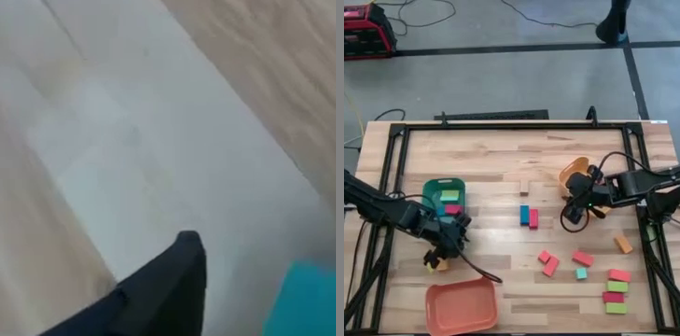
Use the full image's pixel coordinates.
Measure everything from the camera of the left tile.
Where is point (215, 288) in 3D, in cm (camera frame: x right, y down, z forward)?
(1.9, 4.7, 17.0)

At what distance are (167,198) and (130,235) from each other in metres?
0.022

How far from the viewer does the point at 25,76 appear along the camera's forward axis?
0.220 m

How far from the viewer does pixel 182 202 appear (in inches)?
7.11

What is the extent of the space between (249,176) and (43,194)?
9.4 centimetres

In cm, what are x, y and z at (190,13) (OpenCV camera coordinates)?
(1.0, -6.6, 19.1)

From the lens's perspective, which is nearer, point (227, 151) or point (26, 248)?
point (227, 151)

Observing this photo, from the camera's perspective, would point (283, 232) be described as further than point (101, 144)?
No

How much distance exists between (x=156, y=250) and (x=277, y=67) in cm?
8.8

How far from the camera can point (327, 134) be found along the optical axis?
0.529 ft

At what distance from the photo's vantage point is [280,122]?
0.169 m

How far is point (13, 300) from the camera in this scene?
206 millimetres

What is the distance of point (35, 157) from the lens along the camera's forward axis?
212 mm

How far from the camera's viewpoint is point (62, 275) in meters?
0.198

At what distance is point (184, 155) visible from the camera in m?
0.183

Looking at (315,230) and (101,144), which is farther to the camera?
(101,144)

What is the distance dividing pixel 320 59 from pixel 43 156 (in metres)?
0.128
